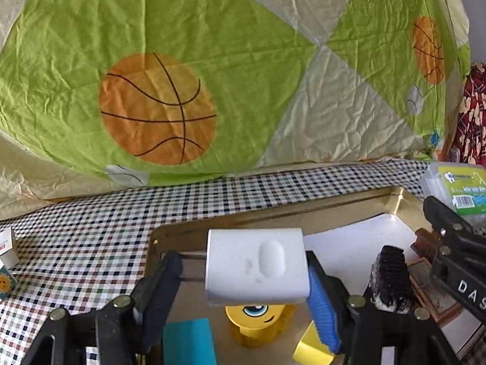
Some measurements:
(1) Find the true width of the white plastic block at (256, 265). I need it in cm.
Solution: About 5 centimetres.
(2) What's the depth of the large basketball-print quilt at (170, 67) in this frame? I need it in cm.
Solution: About 25 centimetres.
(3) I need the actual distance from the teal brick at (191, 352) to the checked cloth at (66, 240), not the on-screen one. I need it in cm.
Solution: About 25 centimetres.
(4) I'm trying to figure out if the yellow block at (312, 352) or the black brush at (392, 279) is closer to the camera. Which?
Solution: The yellow block.
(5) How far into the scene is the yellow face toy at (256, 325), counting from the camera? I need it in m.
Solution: About 0.13 metres.
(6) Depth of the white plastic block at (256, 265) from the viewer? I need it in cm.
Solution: About 10 centimetres.
